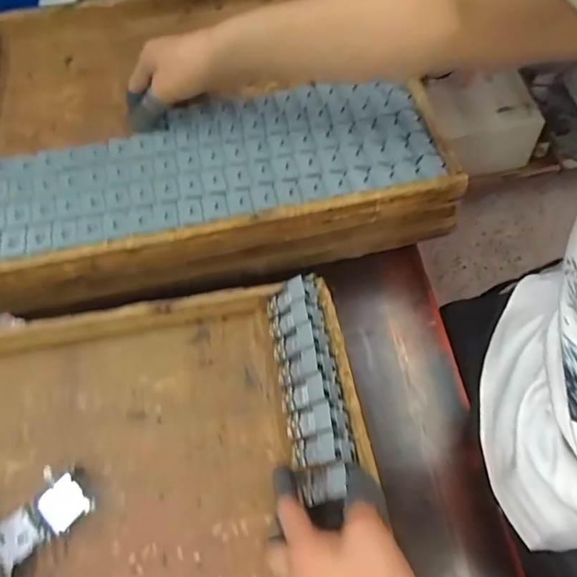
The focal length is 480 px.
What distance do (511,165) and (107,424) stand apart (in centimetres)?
116.1

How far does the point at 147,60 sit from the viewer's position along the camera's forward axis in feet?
1.51

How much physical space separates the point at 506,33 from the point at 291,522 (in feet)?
1.25

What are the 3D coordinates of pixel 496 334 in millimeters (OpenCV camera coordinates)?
(189, 41, 428)

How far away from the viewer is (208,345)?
47.0 centimetres

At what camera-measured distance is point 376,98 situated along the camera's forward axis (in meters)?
0.52

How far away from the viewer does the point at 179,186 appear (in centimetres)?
46.5

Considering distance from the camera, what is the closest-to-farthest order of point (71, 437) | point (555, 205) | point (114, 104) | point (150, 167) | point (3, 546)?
point (3, 546) < point (71, 437) < point (150, 167) < point (114, 104) < point (555, 205)

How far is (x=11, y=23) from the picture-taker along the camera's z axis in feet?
1.91

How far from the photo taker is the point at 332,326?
448mm

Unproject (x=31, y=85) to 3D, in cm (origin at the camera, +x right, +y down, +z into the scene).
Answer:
(-29.9, -23.6, 56.6)

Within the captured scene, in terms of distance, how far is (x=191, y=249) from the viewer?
45.3cm

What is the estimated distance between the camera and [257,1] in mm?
642

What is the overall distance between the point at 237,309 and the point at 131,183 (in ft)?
0.53

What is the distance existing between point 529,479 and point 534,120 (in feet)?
3.41

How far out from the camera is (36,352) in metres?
0.47

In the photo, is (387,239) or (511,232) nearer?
(387,239)

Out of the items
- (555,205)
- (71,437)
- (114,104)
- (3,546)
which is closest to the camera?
(3,546)

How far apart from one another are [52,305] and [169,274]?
0.12 metres

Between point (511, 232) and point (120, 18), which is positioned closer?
point (120, 18)

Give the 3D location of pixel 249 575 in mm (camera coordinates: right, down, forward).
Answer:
(-30, 229, 385)

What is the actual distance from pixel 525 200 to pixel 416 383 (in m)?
1.10
